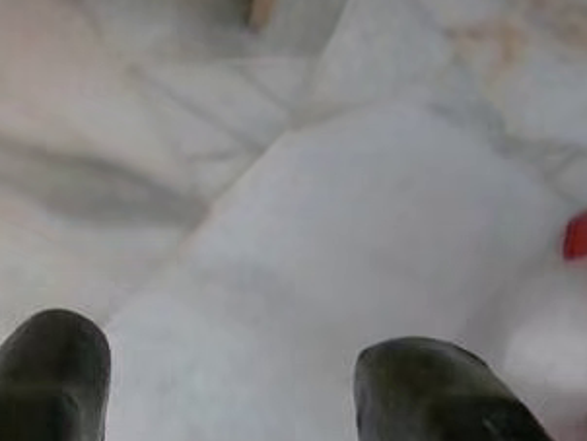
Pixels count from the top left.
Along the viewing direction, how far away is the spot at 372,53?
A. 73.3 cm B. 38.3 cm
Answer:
A. 73.3 cm
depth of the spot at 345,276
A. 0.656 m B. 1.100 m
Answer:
A. 0.656 m
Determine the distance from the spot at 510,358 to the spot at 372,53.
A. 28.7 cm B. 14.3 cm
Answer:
A. 28.7 cm
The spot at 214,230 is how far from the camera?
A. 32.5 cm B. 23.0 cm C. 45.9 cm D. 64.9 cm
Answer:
D. 64.9 cm
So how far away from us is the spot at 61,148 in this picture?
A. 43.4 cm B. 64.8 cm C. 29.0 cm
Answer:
B. 64.8 cm
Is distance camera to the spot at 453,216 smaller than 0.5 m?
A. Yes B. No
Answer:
B. No
